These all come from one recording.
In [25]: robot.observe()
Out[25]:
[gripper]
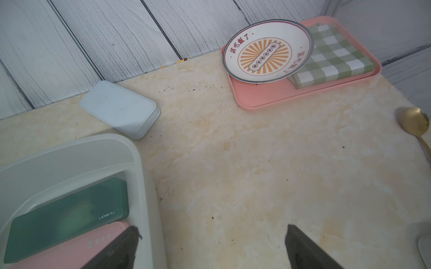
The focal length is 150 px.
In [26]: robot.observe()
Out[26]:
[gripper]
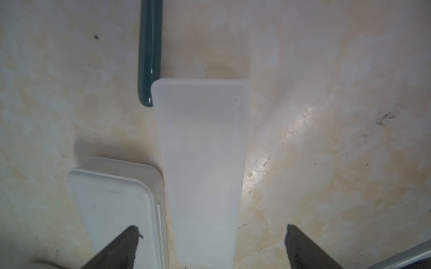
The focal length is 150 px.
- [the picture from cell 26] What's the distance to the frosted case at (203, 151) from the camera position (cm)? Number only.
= 14.6
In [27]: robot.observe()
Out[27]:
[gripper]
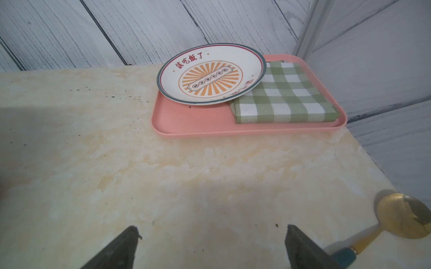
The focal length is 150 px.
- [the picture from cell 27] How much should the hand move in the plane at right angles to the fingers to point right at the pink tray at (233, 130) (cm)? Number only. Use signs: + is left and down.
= -2.8, -0.4
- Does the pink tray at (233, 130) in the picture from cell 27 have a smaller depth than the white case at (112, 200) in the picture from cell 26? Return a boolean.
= false
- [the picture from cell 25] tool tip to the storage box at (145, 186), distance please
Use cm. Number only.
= 13.0
